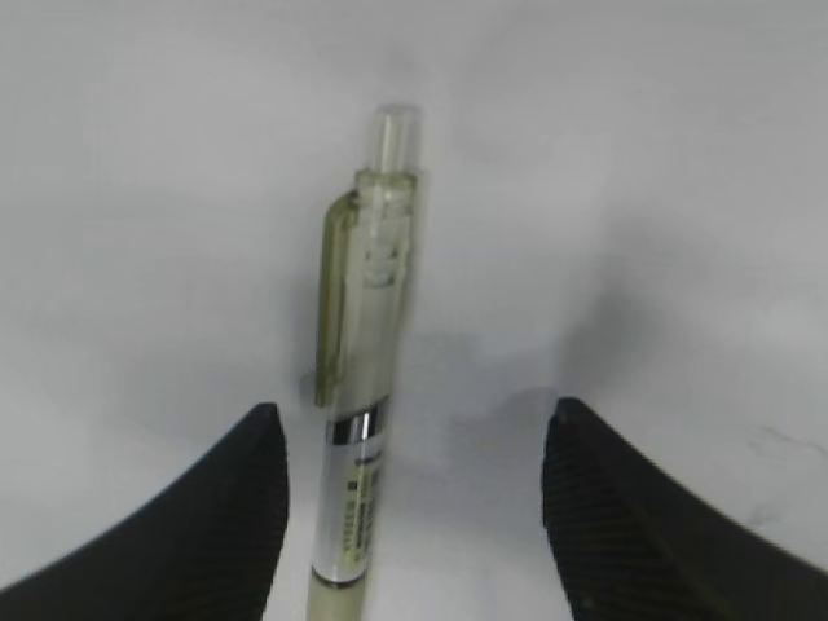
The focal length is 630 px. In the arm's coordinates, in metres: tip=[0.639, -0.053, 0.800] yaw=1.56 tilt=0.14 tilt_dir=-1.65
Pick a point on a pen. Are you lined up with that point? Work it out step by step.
Pen: at (364, 390)
Where the gripper would land: (415, 396)
Offset right in the image ≈ -0.009 m
Offset up in the image ≈ 0.005 m
Image right, in the arm's axes = (cos(yaw), sin(yaw)) = (cos(1.56), sin(1.56)) = (0.011, 1.000)
Image up, in the arm's axes = (-sin(yaw), cos(yaw)) = (-1.000, 0.011)
Move = offset right * image right + offset up * image up = -0.009 * (0.011, 1.000) + 0.005 * (-1.000, 0.011) = (-0.005, -0.009) m
Target = tip + move = (0.639, -0.053) + (-0.005, -0.009) = (0.634, -0.062) m
Length of the move = sqrt((-0.005)^2 + (-0.009)^2) = 0.010 m
Lined up (within 0.02 m)? 0.010 < 0.02, so yes
